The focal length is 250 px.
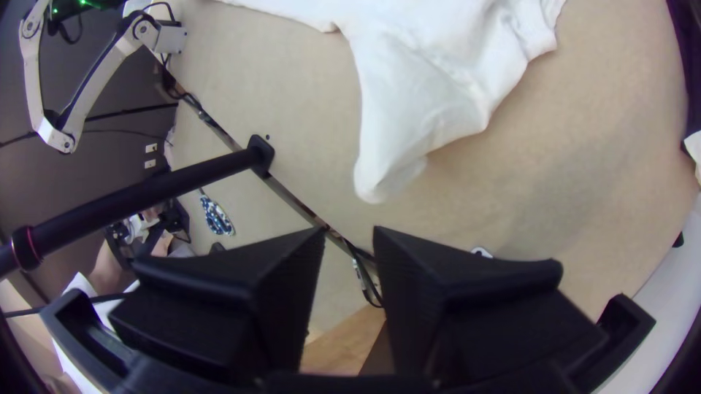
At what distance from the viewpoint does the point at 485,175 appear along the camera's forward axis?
22.7 cm

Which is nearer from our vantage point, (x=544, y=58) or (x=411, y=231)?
(x=544, y=58)

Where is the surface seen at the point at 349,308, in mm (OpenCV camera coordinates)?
(-3, 225, 353)

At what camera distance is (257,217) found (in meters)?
0.384

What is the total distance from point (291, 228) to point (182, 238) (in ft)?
1.417

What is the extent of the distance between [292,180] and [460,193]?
21.0cm

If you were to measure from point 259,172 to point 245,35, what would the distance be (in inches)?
8.04

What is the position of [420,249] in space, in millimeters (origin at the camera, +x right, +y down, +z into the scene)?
(20, 23, 66)

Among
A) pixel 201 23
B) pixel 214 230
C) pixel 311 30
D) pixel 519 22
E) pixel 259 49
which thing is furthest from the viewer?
pixel 214 230

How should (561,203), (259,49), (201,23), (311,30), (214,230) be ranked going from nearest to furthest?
(561,203)
(311,30)
(259,49)
(201,23)
(214,230)

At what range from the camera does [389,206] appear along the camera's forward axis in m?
0.281

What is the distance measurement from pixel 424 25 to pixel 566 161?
19.9cm

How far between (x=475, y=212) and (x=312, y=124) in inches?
8.28

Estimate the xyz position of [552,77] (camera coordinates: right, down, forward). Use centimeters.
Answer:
(19.5, -8.7, 17.3)

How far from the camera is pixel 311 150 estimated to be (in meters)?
0.305

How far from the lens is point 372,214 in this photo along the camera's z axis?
0.959ft

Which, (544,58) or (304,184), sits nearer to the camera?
(544,58)

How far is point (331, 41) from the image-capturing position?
0.257 meters

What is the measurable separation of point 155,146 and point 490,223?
2.315m

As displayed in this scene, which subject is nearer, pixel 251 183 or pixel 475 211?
pixel 475 211

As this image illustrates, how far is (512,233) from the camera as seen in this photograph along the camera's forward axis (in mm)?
227

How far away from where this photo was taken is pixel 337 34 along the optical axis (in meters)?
0.252

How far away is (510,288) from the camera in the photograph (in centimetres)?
3.6
